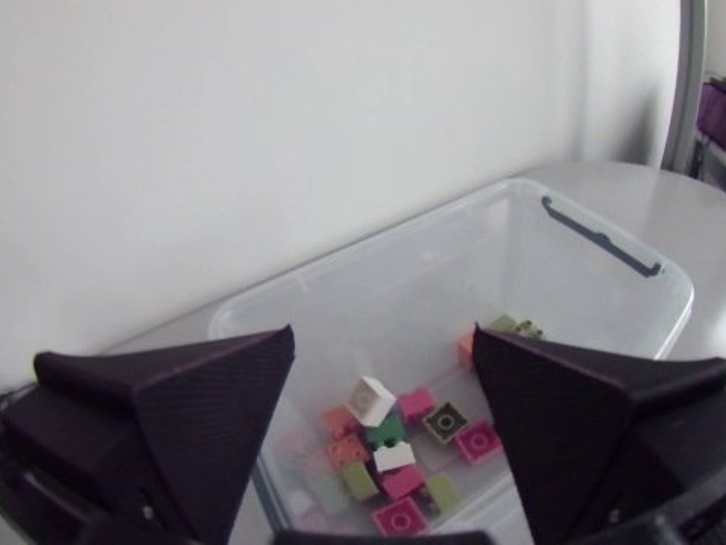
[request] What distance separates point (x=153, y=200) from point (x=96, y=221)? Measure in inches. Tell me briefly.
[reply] I get 3.6 inches.
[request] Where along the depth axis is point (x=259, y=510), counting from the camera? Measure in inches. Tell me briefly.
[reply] Point (x=259, y=510) sits about 10.0 inches away.
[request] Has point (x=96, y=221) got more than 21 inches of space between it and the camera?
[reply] no
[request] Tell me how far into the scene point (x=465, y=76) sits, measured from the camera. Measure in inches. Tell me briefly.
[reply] 18.4 inches or so.
